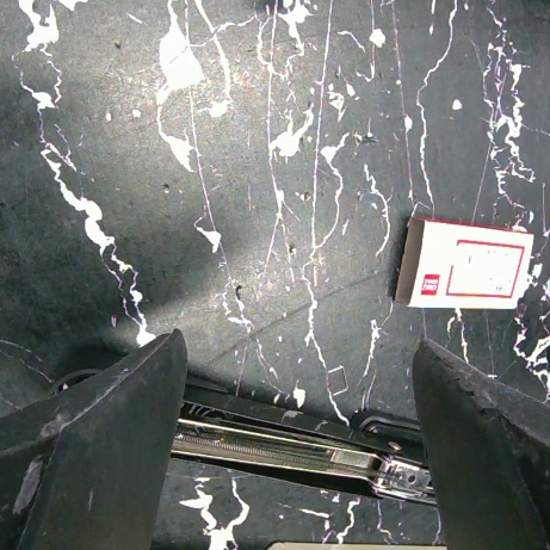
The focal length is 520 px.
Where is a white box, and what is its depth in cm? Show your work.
Pixel: (465, 265)
Opposite edges: (458, 307), (470, 225)
Size in the image = √((470 - 458)² + (307 - 225)²) = 83 px
True size ≈ 3.8 cm
Depth = focal length · true size / size in the image = 520 · 3.8 / 83 = 23.8 cm
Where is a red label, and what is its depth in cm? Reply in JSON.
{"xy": [430, 284], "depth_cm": 23.2}
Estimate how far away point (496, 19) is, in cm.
22.5
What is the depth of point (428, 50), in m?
0.214
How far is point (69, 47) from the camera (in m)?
0.161
